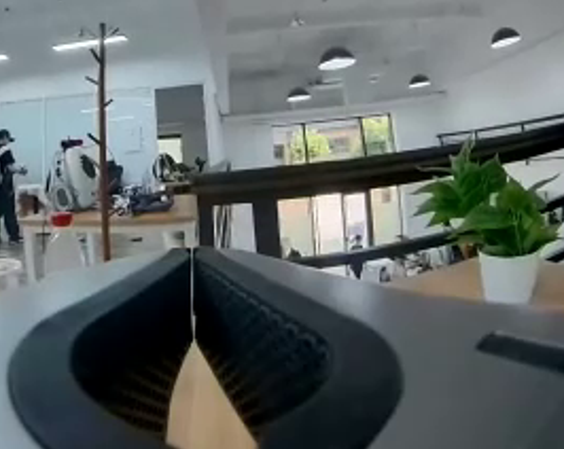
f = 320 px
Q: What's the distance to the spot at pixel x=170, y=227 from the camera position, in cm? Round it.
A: Depth: 154 cm.
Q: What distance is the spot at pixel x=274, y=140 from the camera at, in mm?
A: Maybe 7764 mm.
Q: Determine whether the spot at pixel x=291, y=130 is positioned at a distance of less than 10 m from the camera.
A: Yes
